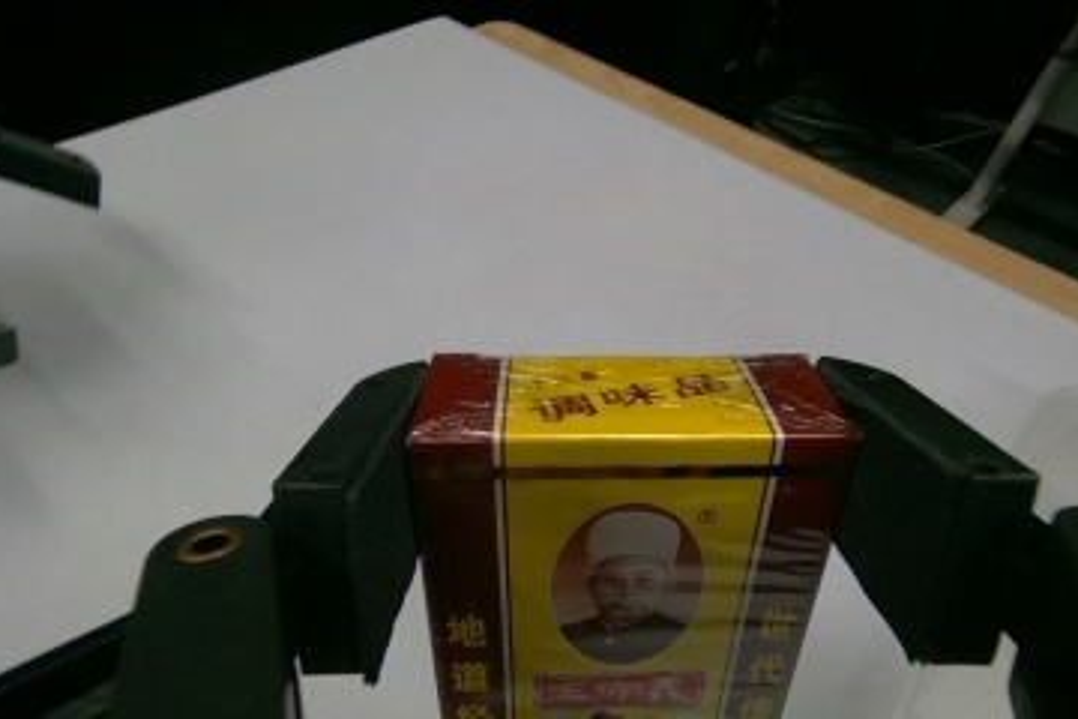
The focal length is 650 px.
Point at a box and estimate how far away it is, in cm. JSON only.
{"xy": [633, 477], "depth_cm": 8.1}
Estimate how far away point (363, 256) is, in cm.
36.6
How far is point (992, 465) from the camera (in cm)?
6.7
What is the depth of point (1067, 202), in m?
1.656
